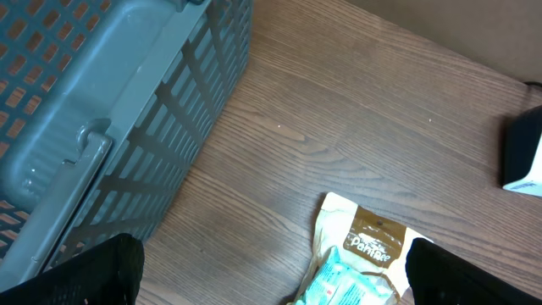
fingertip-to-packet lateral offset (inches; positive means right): 4.6
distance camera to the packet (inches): 13.9
